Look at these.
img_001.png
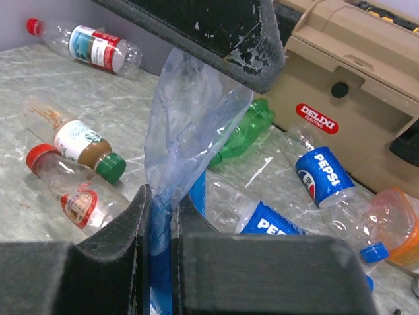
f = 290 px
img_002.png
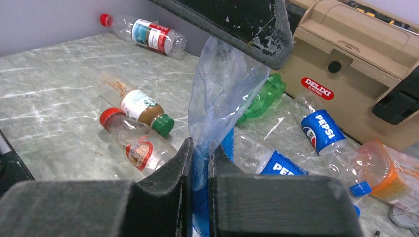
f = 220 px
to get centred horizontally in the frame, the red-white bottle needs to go right.
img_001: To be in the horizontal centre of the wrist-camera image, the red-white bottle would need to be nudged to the right.
